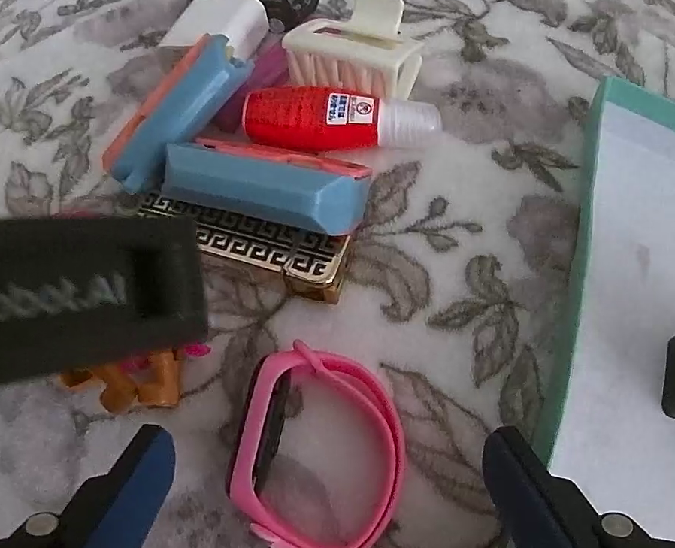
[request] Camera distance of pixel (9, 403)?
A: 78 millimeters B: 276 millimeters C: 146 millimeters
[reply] C: 146 millimeters
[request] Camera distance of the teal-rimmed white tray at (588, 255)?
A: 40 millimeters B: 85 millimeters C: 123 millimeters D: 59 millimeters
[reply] C: 123 millimeters
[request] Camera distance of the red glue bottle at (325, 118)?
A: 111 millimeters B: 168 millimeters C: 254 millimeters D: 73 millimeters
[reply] B: 168 millimeters
